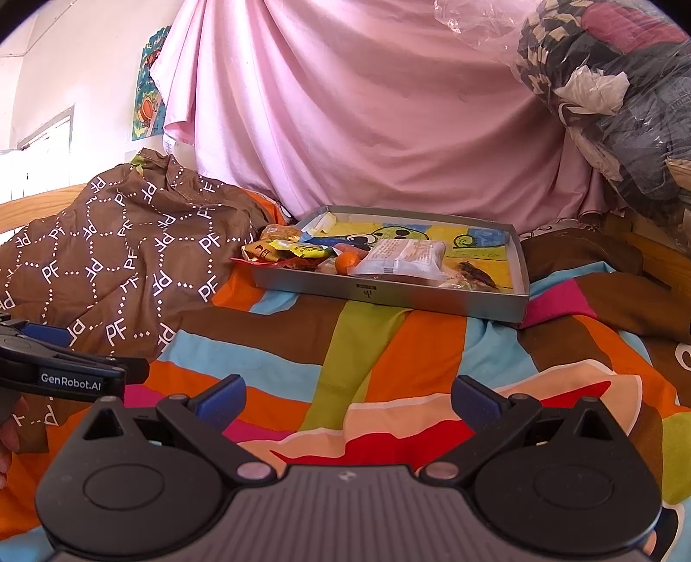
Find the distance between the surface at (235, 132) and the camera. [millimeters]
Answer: 583 mm.
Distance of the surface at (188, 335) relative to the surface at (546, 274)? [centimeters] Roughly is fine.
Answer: 45 cm.
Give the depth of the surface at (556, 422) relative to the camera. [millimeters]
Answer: 71 mm.
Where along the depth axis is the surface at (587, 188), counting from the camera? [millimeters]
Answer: 440 mm.
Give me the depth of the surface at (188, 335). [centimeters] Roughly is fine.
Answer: 35 cm.
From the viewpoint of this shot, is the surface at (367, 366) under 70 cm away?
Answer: Yes.
